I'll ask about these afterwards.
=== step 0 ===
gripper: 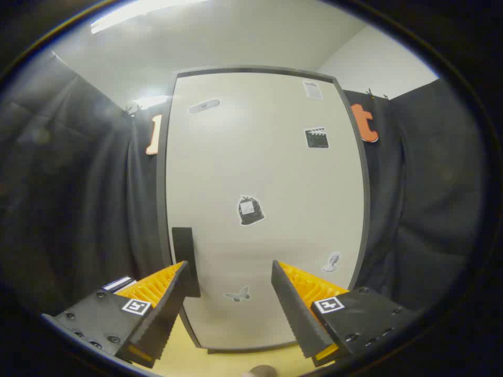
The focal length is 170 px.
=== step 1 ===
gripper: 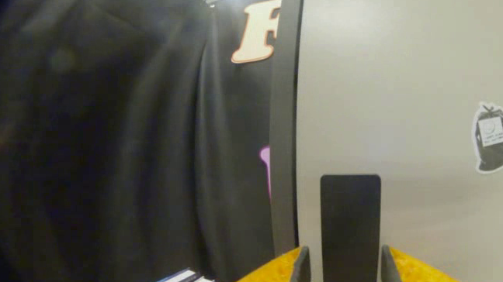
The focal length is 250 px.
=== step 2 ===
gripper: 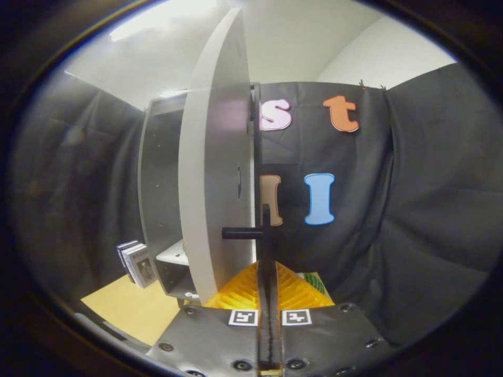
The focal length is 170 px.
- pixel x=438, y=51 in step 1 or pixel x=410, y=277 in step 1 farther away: pixel x=438, y=51 in step 1
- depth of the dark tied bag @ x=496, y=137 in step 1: 10.5 cm
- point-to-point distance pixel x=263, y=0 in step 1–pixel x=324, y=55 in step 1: 89.5 cm
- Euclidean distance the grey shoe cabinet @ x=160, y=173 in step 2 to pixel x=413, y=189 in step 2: 108.0 cm
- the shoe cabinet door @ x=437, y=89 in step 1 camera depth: 12.5 cm
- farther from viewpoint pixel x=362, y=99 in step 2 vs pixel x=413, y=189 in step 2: pixel x=362, y=99 in step 2
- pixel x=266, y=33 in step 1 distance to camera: 80.0 cm
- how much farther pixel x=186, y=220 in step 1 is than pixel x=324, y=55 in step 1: 62.4 cm
